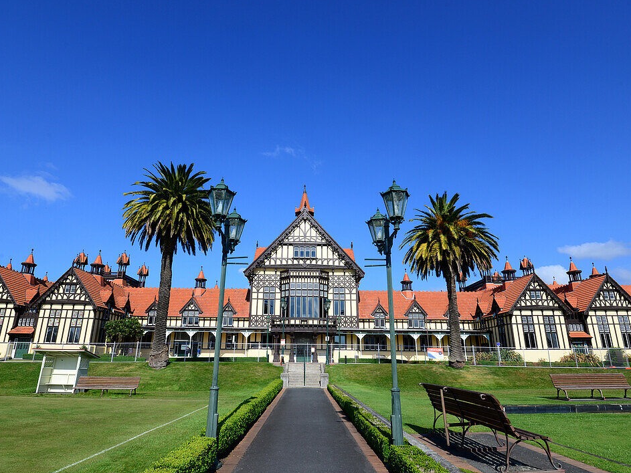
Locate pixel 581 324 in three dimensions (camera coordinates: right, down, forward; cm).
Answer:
(3285, 1095, 4723)

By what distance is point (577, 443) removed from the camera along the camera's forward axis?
9308mm

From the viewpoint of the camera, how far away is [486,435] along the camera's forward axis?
10.5 metres

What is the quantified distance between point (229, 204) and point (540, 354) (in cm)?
4592

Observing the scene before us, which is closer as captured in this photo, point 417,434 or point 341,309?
point 417,434

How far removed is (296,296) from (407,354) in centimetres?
1550

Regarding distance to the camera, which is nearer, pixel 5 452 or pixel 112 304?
pixel 5 452

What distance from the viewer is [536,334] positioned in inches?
1759

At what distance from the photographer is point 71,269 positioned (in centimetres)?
4542

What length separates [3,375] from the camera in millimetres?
27660

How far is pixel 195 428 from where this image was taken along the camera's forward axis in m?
11.4

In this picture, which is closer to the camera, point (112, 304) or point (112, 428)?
point (112, 428)

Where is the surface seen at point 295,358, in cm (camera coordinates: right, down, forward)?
(-227, 1369, 4209)

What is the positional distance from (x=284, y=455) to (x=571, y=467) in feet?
19.8

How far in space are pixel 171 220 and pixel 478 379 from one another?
94.5 feet

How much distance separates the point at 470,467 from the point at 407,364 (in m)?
28.7

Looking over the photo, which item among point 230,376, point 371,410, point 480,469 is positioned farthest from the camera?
point 230,376

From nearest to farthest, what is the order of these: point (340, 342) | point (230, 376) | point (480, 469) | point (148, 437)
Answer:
point (480, 469) → point (148, 437) → point (230, 376) → point (340, 342)

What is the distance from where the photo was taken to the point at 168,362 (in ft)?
107

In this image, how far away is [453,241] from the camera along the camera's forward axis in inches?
1427

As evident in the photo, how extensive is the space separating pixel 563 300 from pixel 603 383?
35.3m

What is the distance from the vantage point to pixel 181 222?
111 feet

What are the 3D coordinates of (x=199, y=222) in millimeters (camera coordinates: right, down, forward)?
(-10584, -1248, 34410)
